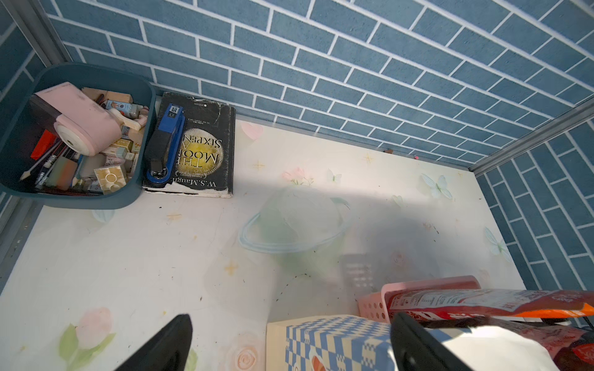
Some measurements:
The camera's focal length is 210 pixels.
Would the stapler appear on the right or left if this photo were shown mirrored? Format: JSON
Answer: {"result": "right"}
Which half of a mirrored copy of this photo contains the book, left or right? Format: JSON
Answer: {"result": "right"}
